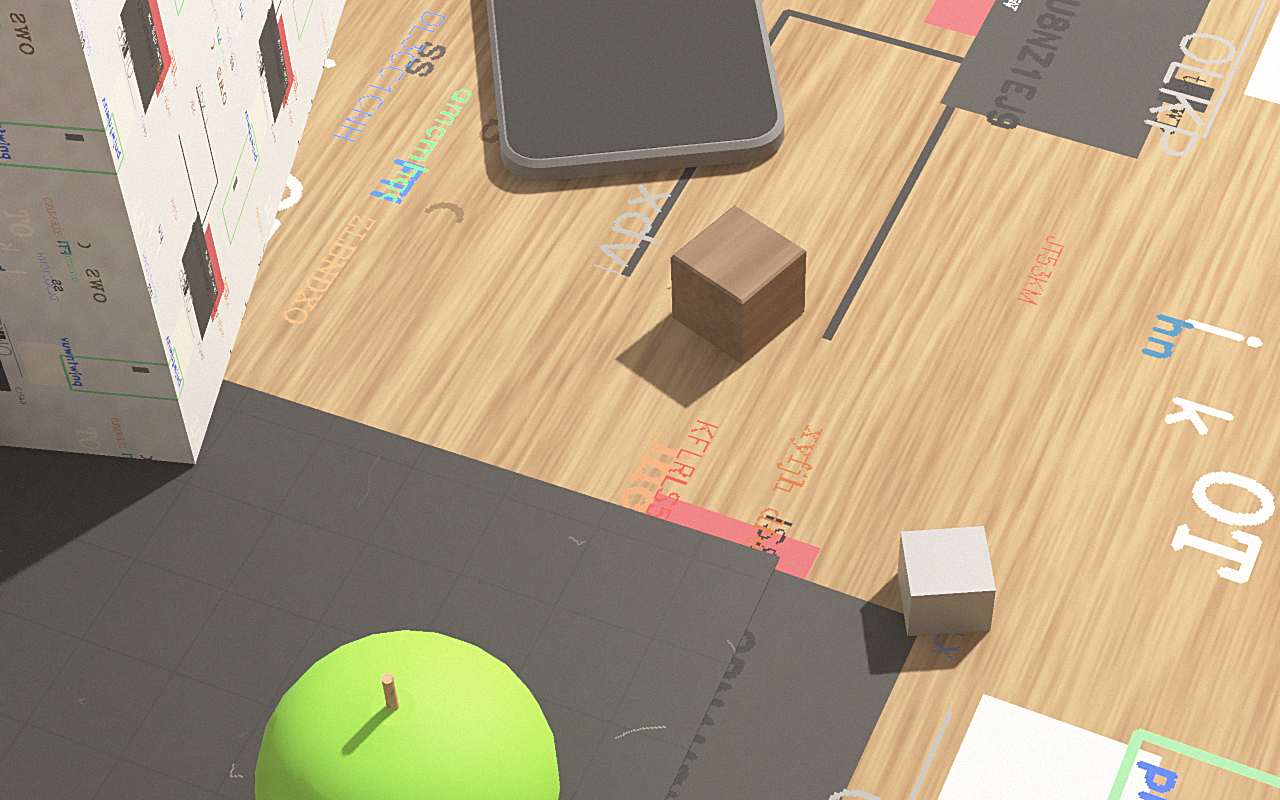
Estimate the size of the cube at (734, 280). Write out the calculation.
Real size ~ 3.5 cm
Edge pixels: (683, 246), (793, 320)
Apparent size = sqrt((793 - 683)**2 + (320 - 246)**2) = 133 px
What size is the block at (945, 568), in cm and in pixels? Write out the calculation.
Real size ~ 2.3 cm
Edge pixels: (943, 529), (950, 632)
Apparent size = sqrt((950 - 943)**2 + (632 - 529)**2) = 103 px
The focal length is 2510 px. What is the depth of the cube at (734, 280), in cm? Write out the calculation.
Depth = focal length * real size / apparent size = 2510 * 3.5 / 133 = 66.1 cm
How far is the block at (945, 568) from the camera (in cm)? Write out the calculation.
Depth = focal length * real size / apparent size = 2510 * 2.3 / 103 = 56.0 cm
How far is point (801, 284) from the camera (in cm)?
62.8
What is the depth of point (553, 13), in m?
0.701
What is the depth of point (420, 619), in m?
0.580
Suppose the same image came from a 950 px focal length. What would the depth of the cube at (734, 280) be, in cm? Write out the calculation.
Depth = focal length * real size / apparent size = 950 * 3.5 / 133 = 25.0 cm
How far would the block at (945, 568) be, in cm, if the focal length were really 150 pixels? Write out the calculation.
Depth = focal length * real size / apparent size = 150 * 2.3 / 103 = 3.3 cm
